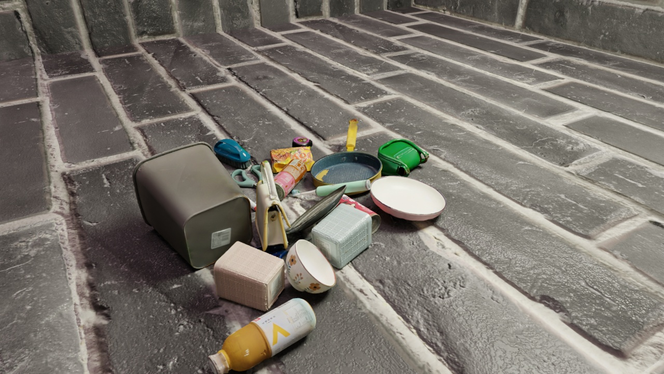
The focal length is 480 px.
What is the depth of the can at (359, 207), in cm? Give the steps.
Edge pixels: (343, 194), (379, 227)
Actual size parallel to the image plane ≈ 11.6 cm
Size in pixels = √((379 − 343)² + (227 − 194)²) = 49 px
Distance = focal length × actual size ÷ size in pixels = 480 × 11.6 ÷ 49 = 113.6 cm
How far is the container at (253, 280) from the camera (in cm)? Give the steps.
Edge pixels: (214, 263), (282, 290)
Actual size parallel to the image plane ≈ 14.2 cm
Size in pixels = √((282 − 214)² + (290 − 263)²) = 73 px
Distance = focal length × actual size ÷ size in pixels = 480 × 14.2 ÷ 73 = 93.4 cm
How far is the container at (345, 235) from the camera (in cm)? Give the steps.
Edge pixels: (322, 253), (367, 213)
Actual size parallel to the image plane ≈ 13.1 cm
Size in pixels = √((367 − 322)² + (253 − 213)²) = 60 px
Distance = focal length × actual size ÷ size in pixels = 480 × 13.1 ÷ 60 = 104.8 cm
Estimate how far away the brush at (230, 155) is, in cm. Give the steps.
Edge pixels: (218, 141), (247, 168)
Actual size parallel to the image plane ≈ 11.7 cm
Size in pixels = √((247 − 218)² + (168 − 141)²) = 40 px
Distance = focal length × actual size ÷ size in pixels = 480 × 11.7 ÷ 40 = 140.4 cm
